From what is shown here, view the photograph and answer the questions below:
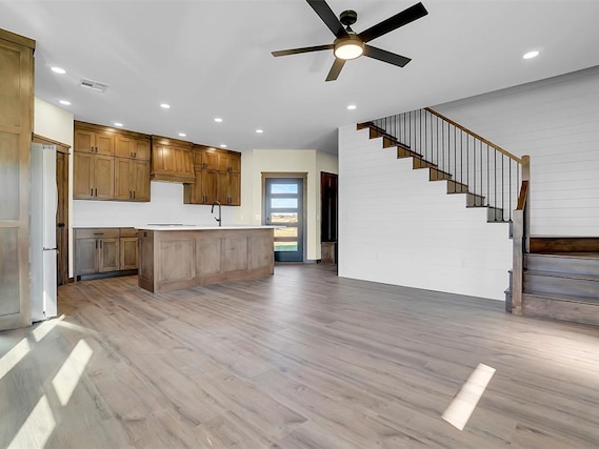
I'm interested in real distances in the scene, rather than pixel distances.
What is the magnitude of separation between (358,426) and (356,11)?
307 cm

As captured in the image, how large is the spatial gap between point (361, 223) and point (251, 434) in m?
4.58

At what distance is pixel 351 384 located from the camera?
2030mm

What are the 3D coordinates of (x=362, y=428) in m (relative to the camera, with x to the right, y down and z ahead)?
(0.33, 1.07, 1.59)

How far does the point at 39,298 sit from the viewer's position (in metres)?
3.34

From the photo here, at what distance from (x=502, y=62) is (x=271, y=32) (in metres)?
2.63

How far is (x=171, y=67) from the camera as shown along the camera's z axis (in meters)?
3.60

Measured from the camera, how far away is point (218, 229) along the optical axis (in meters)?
5.32

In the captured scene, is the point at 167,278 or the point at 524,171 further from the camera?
the point at 167,278

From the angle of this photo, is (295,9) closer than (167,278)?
Yes

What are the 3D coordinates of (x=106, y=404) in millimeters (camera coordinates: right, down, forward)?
(-1129, 1057, 1806)

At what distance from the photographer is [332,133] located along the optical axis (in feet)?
20.9

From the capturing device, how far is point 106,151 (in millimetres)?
5978

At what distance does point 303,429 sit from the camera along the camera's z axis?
159cm

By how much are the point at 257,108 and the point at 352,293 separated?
3318 millimetres

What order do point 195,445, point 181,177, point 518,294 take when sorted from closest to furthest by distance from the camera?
point 195,445 < point 518,294 < point 181,177

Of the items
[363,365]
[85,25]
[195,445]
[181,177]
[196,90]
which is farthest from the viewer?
[181,177]

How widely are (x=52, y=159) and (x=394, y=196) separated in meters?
4.79

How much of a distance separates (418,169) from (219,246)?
11.9ft

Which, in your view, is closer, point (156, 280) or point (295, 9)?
point (295, 9)

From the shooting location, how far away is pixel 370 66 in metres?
3.50

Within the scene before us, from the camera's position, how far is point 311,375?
2.15m

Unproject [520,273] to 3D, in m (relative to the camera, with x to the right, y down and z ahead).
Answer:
(2.59, 0.58, 3.51)
